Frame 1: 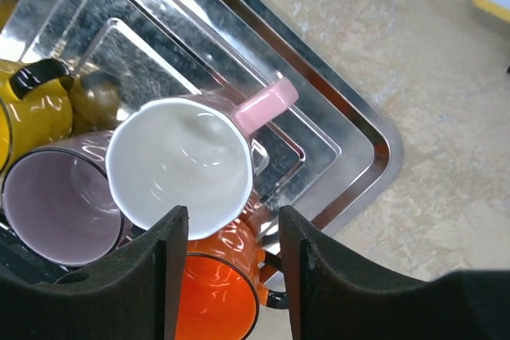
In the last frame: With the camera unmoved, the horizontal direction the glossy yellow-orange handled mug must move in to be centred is right.
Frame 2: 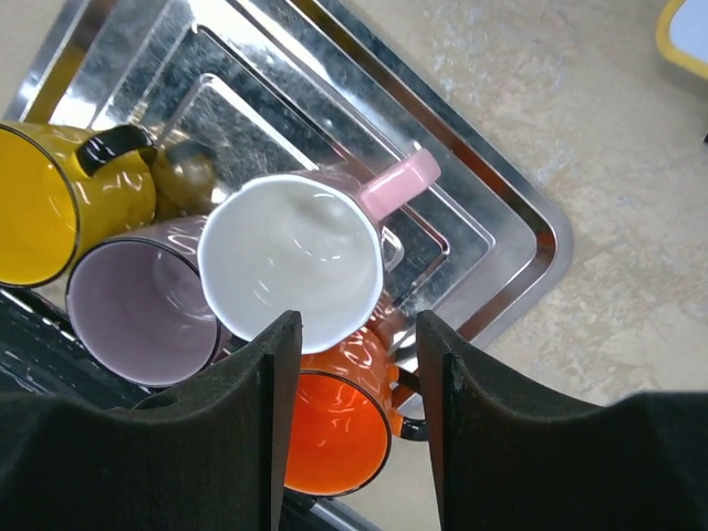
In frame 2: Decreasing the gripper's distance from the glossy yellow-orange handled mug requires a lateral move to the left.
